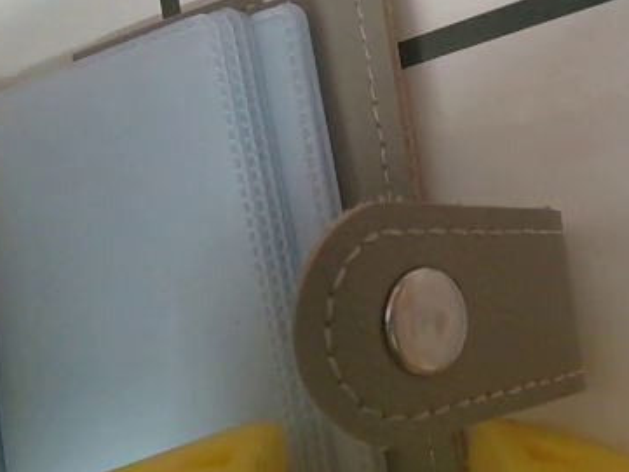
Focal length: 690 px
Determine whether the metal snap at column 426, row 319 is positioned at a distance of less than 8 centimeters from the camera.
yep

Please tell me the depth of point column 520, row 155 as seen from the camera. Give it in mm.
Depth: 90 millimeters.

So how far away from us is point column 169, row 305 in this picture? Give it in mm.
Roughly 103 millimeters from the viewpoint.

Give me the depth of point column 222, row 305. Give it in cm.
It's roughly 9.9 centimeters from the lens.

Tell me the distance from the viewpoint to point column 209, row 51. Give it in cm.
Close to 9.7 centimeters.

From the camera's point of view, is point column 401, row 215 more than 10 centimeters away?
nope

